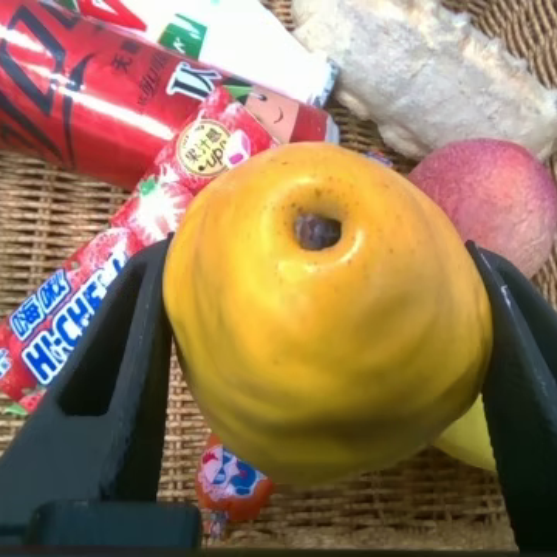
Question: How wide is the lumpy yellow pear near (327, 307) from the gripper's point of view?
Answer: 2.3 in

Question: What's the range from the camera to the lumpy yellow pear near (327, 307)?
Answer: 2.9 in

